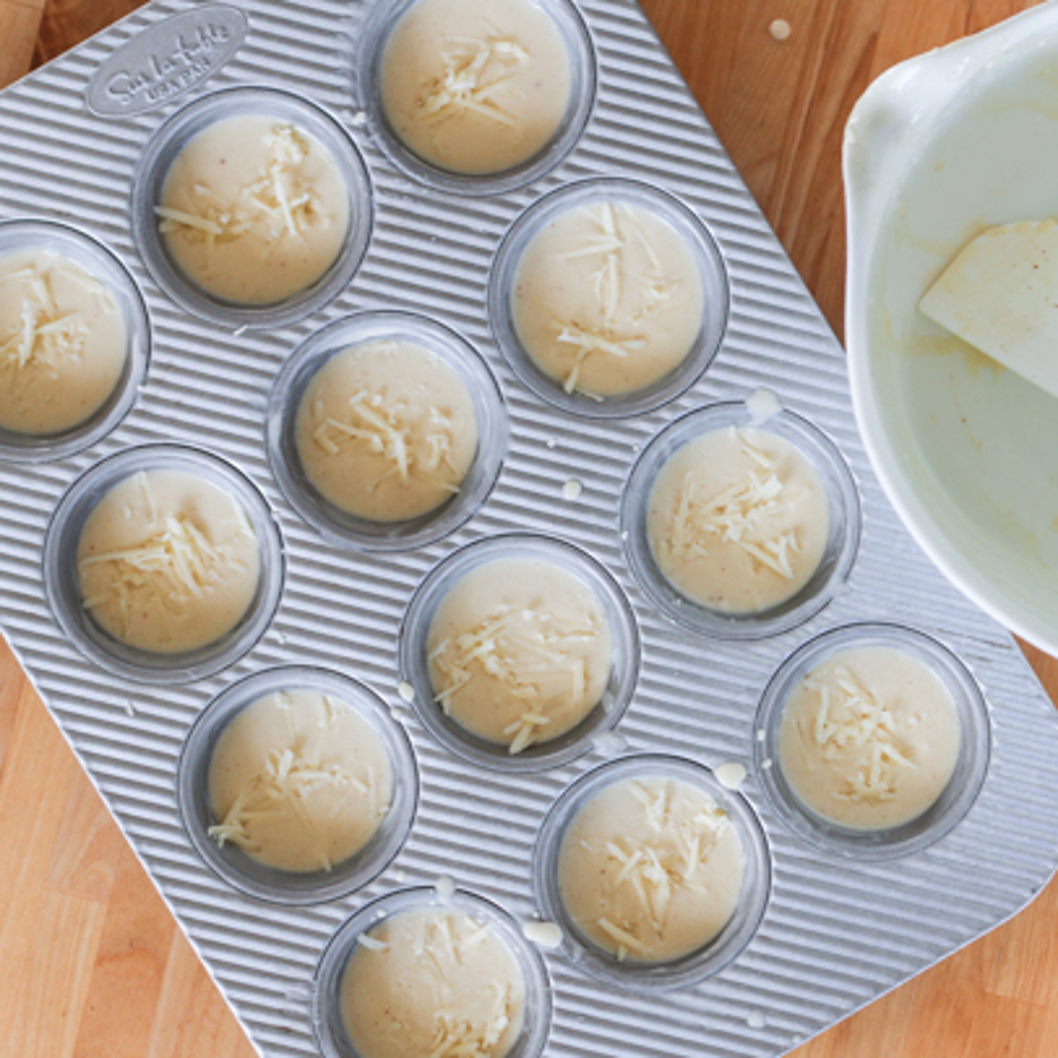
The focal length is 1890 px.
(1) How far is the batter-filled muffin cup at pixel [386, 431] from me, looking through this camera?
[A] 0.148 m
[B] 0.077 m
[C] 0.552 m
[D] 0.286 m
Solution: [C] 0.552 m
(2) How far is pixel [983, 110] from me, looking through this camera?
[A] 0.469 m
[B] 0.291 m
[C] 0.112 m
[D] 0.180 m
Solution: [A] 0.469 m
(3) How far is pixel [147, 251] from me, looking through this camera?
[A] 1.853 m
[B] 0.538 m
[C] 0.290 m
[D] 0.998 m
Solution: [B] 0.538 m
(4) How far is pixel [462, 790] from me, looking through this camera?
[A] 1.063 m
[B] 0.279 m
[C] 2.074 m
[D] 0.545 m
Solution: [D] 0.545 m
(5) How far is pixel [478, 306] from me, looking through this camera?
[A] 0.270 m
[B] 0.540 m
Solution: [B] 0.540 m
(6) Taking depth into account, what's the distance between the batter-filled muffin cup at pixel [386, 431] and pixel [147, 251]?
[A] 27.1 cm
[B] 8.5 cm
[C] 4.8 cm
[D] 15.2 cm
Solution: [B] 8.5 cm
